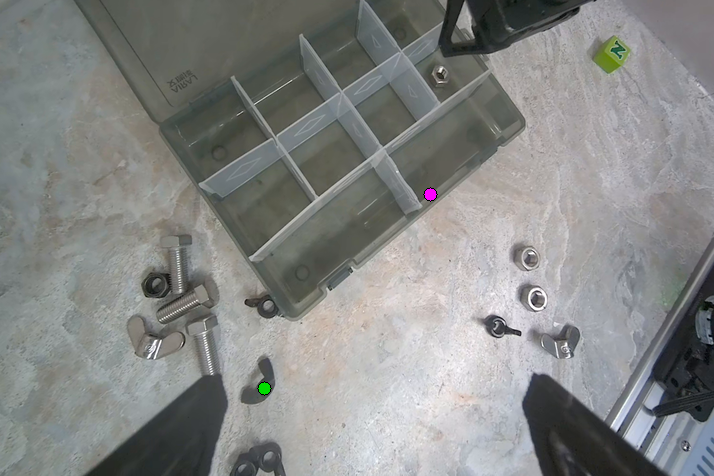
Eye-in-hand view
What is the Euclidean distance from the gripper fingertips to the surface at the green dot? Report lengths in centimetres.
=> about 24.9 cm
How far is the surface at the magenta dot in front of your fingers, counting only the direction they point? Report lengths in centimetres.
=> about 25.7 cm
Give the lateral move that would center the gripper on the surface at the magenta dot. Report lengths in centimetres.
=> right by 6.2 cm
